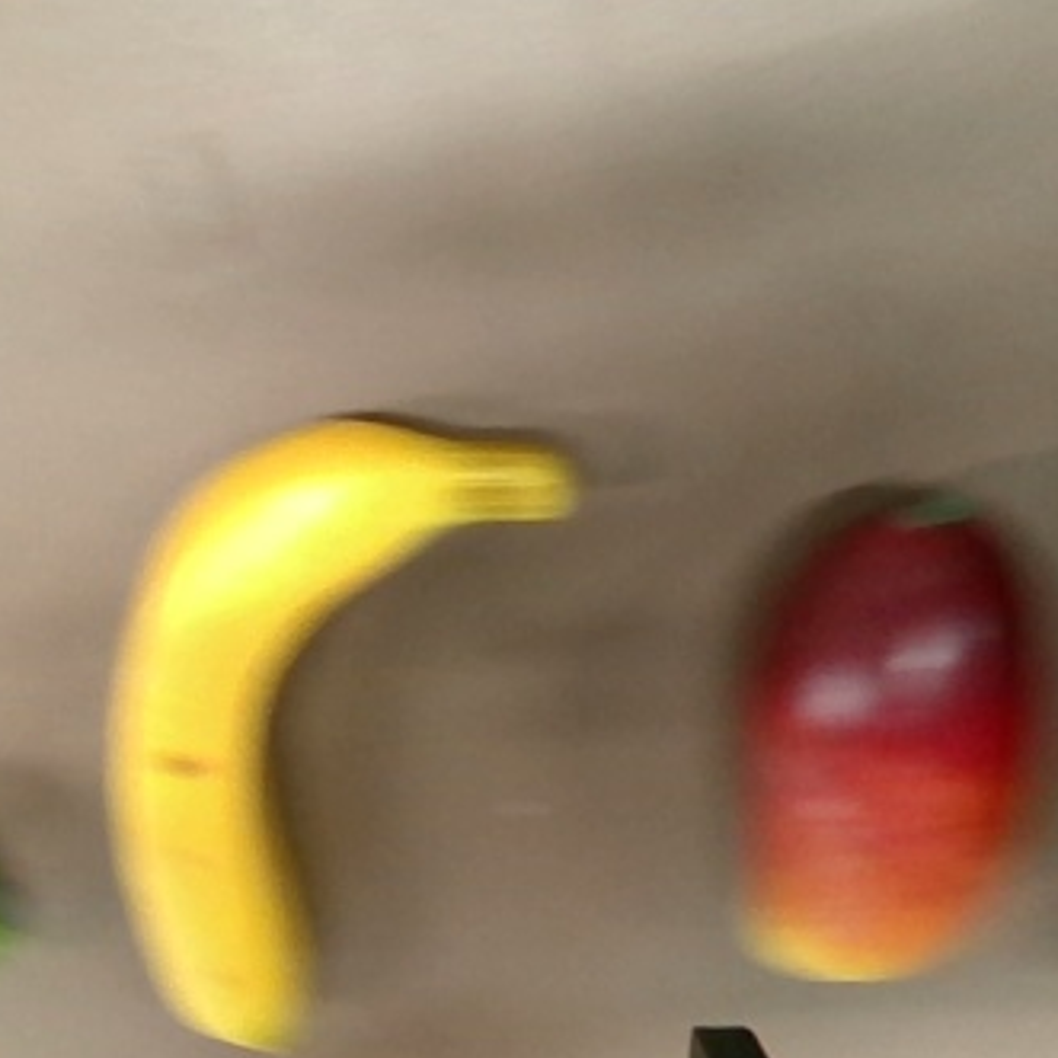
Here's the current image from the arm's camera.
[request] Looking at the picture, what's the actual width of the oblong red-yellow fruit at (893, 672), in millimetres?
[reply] 59mm.
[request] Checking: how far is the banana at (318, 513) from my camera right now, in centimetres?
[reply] 26.5cm.
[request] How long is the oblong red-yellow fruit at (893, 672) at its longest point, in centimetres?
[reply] 10.8cm.
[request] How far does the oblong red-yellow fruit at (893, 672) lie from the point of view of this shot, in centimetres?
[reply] 24.7cm.
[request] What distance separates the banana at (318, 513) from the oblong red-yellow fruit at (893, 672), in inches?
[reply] 4.8in.
